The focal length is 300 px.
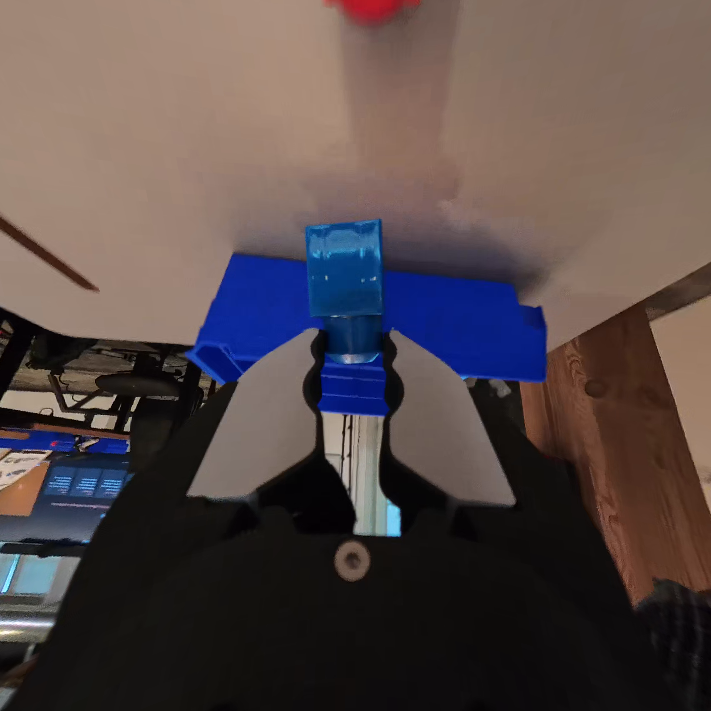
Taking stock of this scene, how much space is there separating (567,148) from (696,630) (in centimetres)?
35.5

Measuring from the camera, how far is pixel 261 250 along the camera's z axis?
0.27 m

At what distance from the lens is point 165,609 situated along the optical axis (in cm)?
4.4

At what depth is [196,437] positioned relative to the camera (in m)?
0.07

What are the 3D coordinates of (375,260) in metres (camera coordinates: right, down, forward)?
(0.008, -0.037, 0.115)

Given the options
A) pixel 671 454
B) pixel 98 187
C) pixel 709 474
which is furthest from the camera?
pixel 709 474

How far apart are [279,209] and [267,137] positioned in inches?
2.01

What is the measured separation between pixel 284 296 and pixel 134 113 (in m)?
0.14

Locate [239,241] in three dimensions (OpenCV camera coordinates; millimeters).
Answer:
(-100, -98, 256)

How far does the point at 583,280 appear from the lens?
0.906 feet

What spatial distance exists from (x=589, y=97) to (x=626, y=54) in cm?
1.7

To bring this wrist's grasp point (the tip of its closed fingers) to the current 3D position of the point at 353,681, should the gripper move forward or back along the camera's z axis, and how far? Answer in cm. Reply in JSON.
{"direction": "back", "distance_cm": 10.6}

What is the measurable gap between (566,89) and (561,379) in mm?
529

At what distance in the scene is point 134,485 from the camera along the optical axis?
0.209ft

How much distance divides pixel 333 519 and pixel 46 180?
35.4 centimetres

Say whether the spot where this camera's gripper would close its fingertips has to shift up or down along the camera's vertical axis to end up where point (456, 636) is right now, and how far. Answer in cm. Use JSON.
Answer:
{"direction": "down", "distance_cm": 4.9}

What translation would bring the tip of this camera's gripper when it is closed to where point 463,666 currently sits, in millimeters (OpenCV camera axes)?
(15, 51, -104)

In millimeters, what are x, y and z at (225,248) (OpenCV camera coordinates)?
(-115, -95, 264)

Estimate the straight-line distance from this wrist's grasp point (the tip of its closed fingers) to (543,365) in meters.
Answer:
0.18

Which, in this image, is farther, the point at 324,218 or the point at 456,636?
the point at 324,218

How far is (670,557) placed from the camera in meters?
0.43

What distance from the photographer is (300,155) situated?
18.2 cm

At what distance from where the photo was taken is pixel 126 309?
385 millimetres

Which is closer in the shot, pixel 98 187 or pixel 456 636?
pixel 456 636

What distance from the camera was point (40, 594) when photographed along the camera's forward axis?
12.222ft

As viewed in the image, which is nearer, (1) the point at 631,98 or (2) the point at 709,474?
(1) the point at 631,98

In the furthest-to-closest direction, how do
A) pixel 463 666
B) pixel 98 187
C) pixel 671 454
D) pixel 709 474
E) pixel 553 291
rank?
pixel 709 474 → pixel 671 454 → pixel 553 291 → pixel 98 187 → pixel 463 666
